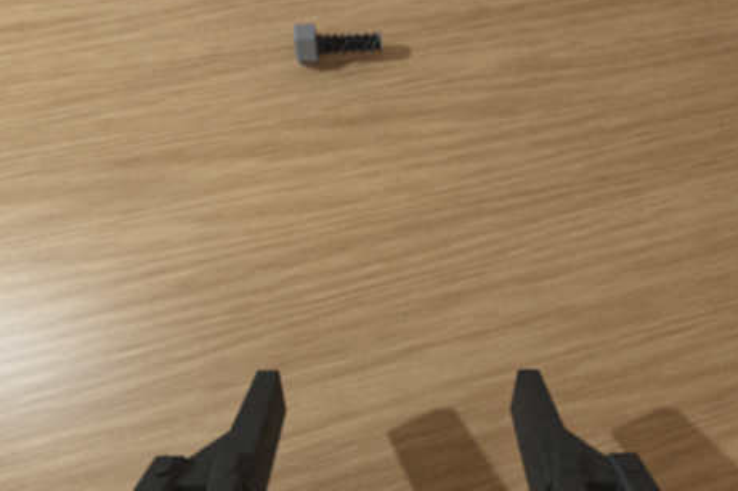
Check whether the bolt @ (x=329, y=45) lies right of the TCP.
No
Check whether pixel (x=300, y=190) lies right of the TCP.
No
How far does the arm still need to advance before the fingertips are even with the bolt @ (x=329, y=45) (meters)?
That'd be 0.160 m.
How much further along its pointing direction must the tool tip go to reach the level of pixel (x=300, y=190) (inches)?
Roughly 3.9 in.
